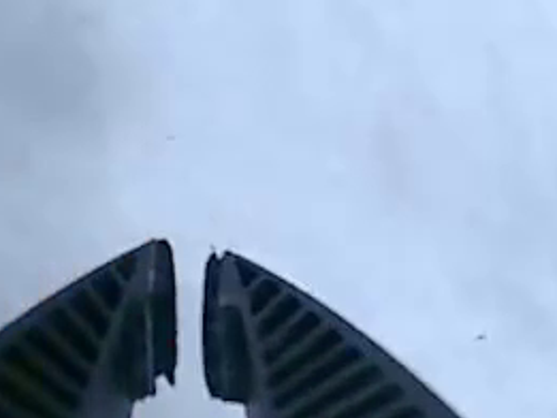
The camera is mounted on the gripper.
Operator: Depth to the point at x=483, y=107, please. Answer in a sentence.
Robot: Looking through the camera, the point at x=483, y=107 is about 6.5 inches away.
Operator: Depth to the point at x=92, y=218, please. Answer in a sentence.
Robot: Looking through the camera, the point at x=92, y=218 is about 6.9 inches away.
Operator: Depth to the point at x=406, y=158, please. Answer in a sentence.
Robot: Looking through the camera, the point at x=406, y=158 is about 6.7 inches away.
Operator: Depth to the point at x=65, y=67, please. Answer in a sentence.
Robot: Looking through the camera, the point at x=65, y=67 is about 6.3 inches away.
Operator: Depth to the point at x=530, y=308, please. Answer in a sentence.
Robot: Looking through the camera, the point at x=530, y=308 is about 7.3 inches away.
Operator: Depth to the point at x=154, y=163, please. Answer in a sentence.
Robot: Looking through the camera, the point at x=154, y=163 is about 6.6 inches away.
